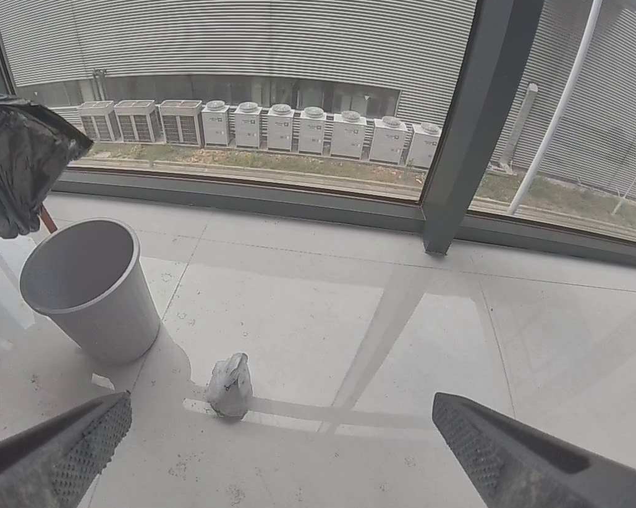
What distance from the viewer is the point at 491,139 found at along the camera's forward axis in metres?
0.664

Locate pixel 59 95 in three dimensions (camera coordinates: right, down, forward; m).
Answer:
(-0.826, -0.512, 0.767)

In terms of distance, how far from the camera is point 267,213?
95.9 centimetres

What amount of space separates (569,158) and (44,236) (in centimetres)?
163.3

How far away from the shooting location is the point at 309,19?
64.8 cm

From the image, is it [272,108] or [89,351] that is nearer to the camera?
[89,351]

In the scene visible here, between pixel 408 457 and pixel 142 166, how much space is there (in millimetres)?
1092

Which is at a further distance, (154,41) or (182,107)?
(182,107)

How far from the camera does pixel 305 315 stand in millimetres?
730

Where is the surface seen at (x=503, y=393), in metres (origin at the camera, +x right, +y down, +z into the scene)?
(0.413, 0.306, 0.632)

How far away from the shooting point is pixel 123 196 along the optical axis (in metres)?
0.939

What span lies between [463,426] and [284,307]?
66.9 centimetres

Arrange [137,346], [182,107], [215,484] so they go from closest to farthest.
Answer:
[215,484] → [137,346] → [182,107]

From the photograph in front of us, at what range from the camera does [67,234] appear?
0.514m

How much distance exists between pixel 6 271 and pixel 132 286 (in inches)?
24.31

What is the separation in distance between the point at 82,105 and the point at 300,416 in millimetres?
1079

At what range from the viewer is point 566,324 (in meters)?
0.776

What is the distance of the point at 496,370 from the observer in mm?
671

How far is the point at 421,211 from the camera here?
0.971 m

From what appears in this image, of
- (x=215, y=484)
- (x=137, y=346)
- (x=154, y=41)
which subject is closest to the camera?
(x=215, y=484)

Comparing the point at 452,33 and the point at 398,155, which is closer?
the point at 452,33

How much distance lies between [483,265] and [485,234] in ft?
0.373

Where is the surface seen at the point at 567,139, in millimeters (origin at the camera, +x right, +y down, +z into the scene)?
(743, -325, 791)
